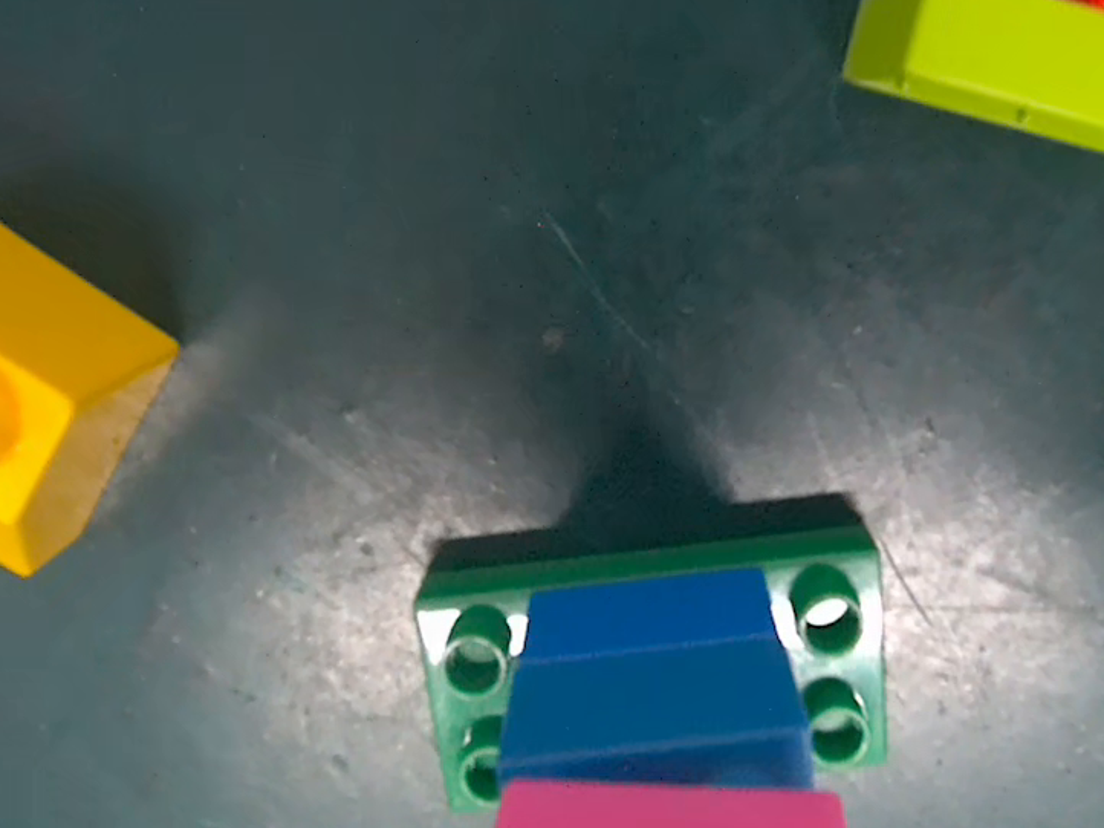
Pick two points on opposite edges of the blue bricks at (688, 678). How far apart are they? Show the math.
Physical size ~ 3.1 cm
Edge pixels: (510, 677), (793, 680)
Size in the image = sqrt((793 - 510)**2 + (680 - 677)**2) = 283 px
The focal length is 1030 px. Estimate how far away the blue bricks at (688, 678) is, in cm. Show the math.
Depth = focal length * physical size / size in the image = 1030 * 3.1 / 283 = 11.3 cm
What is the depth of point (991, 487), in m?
0.143
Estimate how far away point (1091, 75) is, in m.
0.099
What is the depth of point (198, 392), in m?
0.136
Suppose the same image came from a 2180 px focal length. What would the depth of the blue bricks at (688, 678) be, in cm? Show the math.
Depth = focal length * physical size / size in the image = 2180 * 3.1 / 283 = 23.9 cm
